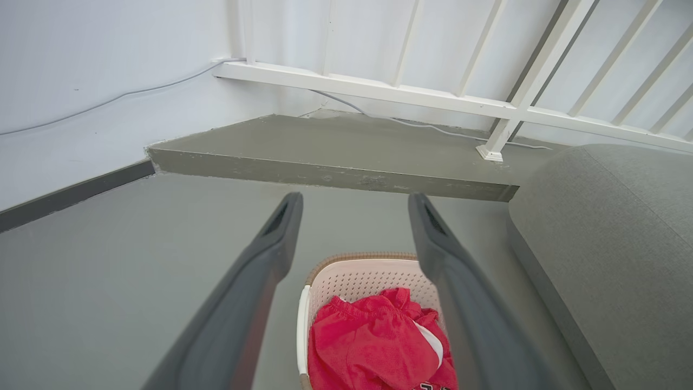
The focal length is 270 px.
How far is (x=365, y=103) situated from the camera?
0.95 metres

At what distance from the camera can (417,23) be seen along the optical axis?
2.016 feet

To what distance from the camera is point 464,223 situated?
73.2cm

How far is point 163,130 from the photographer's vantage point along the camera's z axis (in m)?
0.64

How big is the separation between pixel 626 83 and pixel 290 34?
106.1 centimetres

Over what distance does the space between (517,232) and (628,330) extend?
265 millimetres

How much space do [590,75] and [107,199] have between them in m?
1.49

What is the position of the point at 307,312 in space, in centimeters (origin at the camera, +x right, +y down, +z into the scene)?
(-5.3, 17.4, 36.0)

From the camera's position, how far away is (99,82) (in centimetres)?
48.5

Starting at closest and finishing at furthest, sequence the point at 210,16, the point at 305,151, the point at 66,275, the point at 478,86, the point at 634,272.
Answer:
the point at 634,272
the point at 66,275
the point at 210,16
the point at 305,151
the point at 478,86

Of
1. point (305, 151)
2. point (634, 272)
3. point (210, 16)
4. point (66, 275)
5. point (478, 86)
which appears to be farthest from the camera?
point (478, 86)

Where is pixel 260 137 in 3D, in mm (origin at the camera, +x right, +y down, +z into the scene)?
(-243, -139, 749)

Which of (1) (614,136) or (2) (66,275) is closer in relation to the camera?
(2) (66,275)

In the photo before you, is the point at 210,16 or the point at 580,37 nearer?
the point at 210,16

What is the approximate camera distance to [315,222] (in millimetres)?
650

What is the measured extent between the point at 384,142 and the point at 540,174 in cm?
42.7

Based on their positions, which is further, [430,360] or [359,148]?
[359,148]

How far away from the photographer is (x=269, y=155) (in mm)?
696

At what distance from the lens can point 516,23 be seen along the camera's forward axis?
0.80 metres

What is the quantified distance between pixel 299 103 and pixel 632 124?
1.14 meters

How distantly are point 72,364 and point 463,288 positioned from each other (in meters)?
0.59

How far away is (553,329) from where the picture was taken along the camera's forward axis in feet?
1.74

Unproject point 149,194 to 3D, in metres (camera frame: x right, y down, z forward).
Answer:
(-0.478, 0.021, 0.629)
